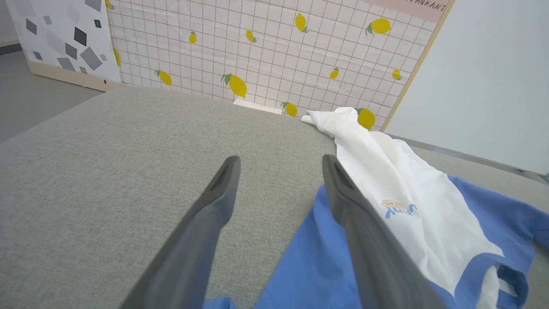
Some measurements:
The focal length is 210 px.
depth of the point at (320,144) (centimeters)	36.0
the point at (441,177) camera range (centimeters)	33.9
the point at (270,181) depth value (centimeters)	26.0
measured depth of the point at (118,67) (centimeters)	94.0
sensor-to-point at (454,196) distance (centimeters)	29.8
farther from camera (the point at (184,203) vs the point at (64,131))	point at (64,131)
